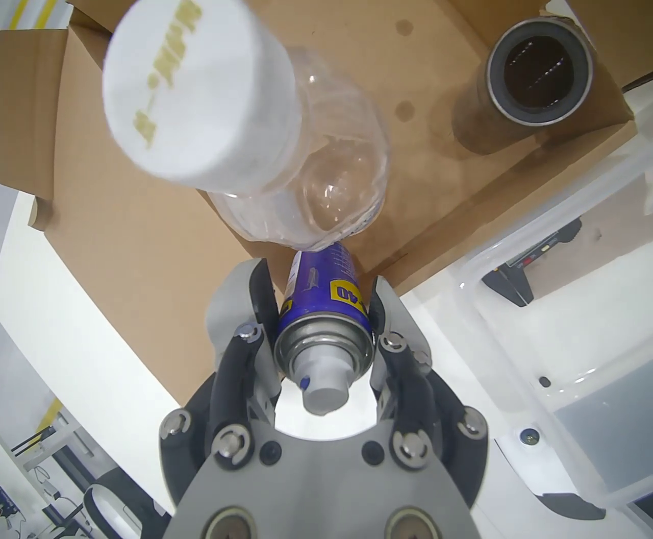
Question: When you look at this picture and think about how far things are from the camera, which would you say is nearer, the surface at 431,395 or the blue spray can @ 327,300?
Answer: The surface at 431,395

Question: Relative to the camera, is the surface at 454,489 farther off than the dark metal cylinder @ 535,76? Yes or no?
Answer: No

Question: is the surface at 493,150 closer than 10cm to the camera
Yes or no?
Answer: No

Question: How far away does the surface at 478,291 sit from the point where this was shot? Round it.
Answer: About 20cm

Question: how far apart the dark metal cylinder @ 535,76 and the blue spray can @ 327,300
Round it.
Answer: About 16cm

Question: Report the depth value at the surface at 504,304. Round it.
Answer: About 20cm

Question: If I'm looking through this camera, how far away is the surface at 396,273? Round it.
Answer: About 17cm

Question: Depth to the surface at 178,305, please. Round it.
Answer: About 24cm

